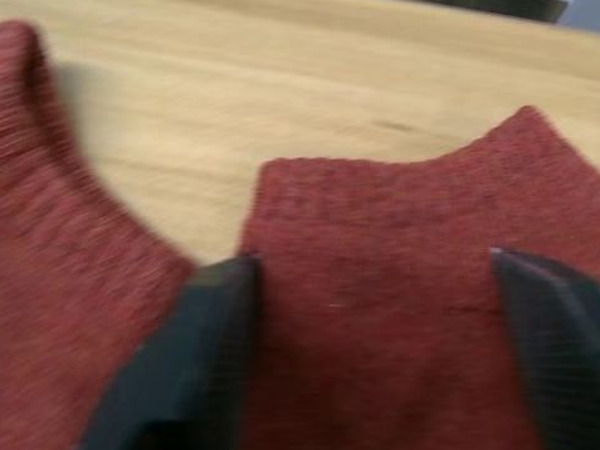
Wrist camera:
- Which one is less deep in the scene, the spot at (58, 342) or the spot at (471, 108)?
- The spot at (58, 342)
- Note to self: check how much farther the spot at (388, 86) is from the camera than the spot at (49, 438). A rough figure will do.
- Around 0.05 m
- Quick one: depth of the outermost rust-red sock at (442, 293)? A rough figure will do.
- Around 0.10 m
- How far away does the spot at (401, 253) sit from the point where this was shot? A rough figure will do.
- Around 0.11 m
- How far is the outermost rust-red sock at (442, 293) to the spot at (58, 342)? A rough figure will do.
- Around 0.08 m
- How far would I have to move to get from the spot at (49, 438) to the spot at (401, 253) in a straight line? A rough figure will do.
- Around 0.07 m
